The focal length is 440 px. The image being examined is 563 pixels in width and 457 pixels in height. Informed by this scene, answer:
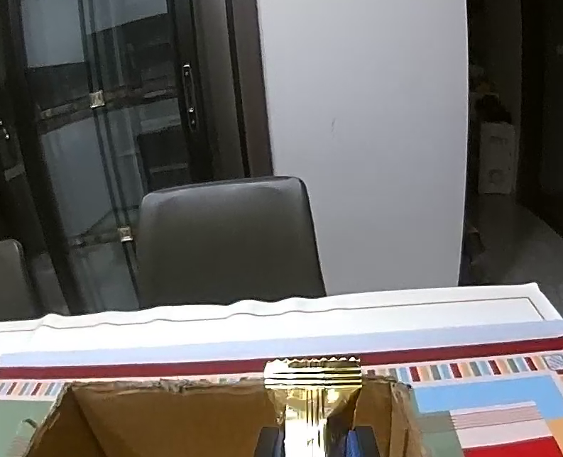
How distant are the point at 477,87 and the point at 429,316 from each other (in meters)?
3.34

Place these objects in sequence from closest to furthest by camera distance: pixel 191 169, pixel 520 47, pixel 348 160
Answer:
pixel 348 160 → pixel 191 169 → pixel 520 47

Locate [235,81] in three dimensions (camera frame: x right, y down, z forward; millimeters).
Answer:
(-144, -458, 1295)

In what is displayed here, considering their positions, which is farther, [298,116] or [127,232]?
[127,232]

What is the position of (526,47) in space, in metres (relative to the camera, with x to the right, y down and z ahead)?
(1.717, -1.433, 2.668)

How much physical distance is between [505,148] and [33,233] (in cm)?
319.3

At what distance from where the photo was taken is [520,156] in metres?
3.01

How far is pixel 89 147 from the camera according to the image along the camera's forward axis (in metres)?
1.46

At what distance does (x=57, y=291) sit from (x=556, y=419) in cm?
188.0

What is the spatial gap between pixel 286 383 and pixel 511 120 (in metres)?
3.57

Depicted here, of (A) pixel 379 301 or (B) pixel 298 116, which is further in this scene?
(B) pixel 298 116

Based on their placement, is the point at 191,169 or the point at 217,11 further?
the point at 191,169

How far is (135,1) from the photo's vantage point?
126.1 centimetres

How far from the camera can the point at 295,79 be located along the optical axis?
121.9 cm

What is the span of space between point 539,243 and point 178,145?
2.18 m

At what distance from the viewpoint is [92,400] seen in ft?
0.89

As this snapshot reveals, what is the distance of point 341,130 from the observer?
4.146 feet

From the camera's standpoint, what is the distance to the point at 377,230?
136.7 cm

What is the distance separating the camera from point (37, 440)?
0.724ft

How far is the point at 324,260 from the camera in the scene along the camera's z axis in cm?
141.7

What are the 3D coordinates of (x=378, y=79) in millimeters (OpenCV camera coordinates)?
(266, -439, 1200)

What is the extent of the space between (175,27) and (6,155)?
0.86 meters

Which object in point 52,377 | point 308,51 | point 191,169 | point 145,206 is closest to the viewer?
point 52,377
